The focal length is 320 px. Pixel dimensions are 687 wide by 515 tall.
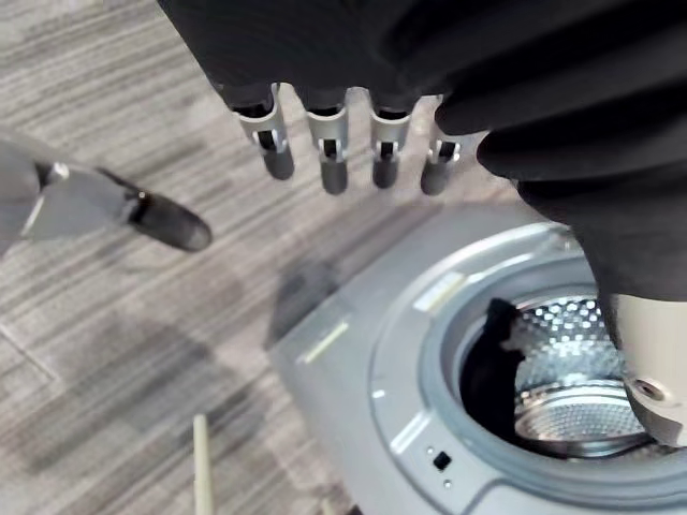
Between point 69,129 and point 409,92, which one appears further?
point 69,129

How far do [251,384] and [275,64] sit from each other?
678 millimetres

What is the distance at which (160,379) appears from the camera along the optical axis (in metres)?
0.57

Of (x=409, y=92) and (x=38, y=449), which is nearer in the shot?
(x=409, y=92)

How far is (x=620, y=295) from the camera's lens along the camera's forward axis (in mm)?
114

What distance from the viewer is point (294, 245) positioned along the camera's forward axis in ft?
2.16

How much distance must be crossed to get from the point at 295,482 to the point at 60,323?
0.57 metres

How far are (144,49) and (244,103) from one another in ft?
1.87

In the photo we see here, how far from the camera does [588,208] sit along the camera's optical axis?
0.06 m

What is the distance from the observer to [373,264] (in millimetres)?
700

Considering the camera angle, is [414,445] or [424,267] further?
[424,267]

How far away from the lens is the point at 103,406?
21.08 inches

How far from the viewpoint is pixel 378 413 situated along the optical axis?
39.0 centimetres

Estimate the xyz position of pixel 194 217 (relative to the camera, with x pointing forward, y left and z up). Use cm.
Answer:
(55.2, 27.1, 8.4)

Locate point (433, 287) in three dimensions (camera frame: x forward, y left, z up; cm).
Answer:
(53.8, -13.1, -3.4)

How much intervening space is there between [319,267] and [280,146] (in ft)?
1.84

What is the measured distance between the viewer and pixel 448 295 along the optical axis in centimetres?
50.8
